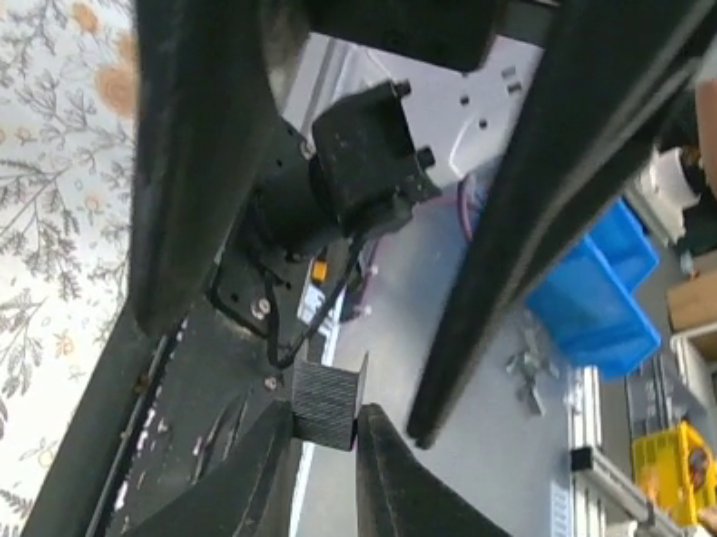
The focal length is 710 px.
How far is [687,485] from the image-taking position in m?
3.33

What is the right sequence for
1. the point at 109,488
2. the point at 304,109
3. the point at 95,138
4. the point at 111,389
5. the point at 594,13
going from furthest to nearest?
the point at 304,109 → the point at 95,138 → the point at 111,389 → the point at 109,488 → the point at 594,13

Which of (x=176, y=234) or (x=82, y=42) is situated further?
(x=82, y=42)

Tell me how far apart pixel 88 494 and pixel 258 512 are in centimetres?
32.7

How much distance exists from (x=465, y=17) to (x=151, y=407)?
0.33 m

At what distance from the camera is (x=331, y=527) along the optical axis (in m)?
0.48

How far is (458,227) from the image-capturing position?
0.80 meters

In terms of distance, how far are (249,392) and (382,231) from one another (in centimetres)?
14.1

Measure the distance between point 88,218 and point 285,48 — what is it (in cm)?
32.8

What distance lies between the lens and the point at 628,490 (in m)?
0.84

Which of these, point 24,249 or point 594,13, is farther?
point 24,249

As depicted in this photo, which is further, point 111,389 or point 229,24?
point 111,389

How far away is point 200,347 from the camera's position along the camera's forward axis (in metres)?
0.46

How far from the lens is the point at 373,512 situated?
85mm

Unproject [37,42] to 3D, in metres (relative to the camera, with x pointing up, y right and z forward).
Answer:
(0.143, -0.204, 0.450)

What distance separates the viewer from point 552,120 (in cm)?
9.3

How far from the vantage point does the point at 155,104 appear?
106 millimetres

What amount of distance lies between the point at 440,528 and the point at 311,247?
1.492 ft

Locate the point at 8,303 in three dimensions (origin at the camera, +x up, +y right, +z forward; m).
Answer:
(-0.019, -0.187, 0.370)

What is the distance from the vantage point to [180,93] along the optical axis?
0.11 meters

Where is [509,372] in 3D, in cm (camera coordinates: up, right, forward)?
(-11.4, 16.3, 76.5)

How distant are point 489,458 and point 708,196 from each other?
1013 millimetres

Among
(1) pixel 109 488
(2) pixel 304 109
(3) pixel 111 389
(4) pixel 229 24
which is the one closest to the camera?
(4) pixel 229 24
